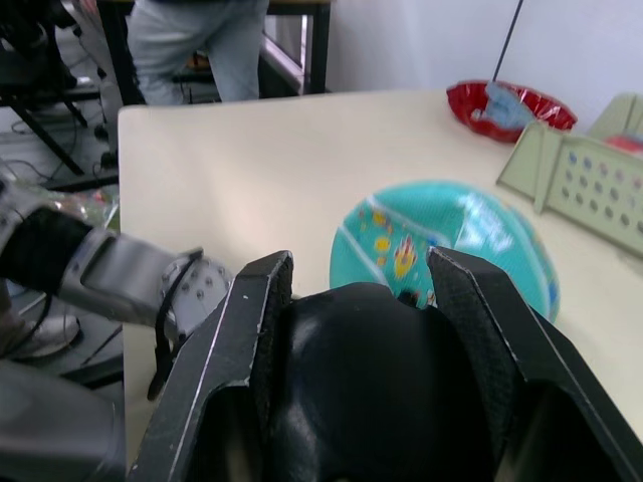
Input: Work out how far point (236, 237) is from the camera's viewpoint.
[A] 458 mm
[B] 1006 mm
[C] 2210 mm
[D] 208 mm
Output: [A]
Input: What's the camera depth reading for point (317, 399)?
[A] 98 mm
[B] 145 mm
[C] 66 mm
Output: [C]
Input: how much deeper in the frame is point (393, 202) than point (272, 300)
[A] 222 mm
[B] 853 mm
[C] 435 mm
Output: [A]
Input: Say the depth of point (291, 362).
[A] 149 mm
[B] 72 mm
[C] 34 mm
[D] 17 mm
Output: [B]
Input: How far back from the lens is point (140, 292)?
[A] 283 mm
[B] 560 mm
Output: [A]
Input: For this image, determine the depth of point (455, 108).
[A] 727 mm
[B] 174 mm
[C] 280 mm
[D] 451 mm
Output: [A]
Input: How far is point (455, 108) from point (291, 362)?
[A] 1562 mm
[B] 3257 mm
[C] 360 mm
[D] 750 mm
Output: [D]
